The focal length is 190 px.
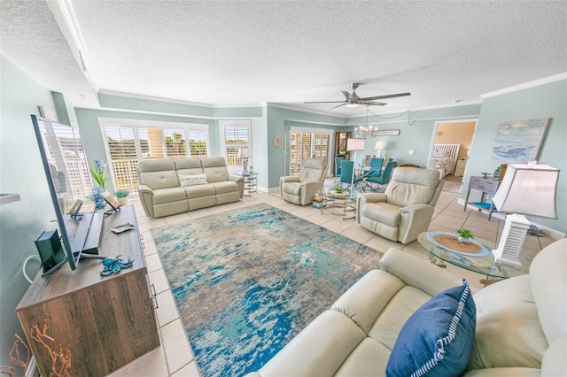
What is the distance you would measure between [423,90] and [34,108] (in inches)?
224

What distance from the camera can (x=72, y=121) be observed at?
314cm

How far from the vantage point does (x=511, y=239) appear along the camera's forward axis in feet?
4.92

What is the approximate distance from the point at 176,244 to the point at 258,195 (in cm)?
270

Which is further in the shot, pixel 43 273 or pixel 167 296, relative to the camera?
pixel 167 296

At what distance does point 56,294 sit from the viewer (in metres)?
1.01

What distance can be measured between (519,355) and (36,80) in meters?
4.05

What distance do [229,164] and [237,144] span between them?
639 mm

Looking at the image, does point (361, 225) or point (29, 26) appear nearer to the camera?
point (29, 26)

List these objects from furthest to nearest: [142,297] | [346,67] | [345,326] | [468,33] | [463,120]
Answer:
1. [463,120]
2. [346,67]
3. [468,33]
4. [142,297]
5. [345,326]

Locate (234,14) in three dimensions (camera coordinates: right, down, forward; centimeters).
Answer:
(-40, -143, 157)

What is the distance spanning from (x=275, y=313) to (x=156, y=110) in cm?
491

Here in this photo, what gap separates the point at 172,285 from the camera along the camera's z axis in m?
1.93

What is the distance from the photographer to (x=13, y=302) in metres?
1.13

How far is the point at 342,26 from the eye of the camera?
1720 mm

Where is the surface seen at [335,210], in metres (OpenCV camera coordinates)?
(1.10, 0.46, 4.05)

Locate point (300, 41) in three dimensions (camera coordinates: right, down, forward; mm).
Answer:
(177, -1508, 1953)

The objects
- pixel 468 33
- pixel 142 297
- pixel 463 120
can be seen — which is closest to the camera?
pixel 142 297

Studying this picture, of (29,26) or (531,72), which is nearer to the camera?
(29,26)

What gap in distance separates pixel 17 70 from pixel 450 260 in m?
4.00

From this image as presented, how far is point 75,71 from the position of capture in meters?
1.92

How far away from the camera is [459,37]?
6.03ft

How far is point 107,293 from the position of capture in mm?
1130
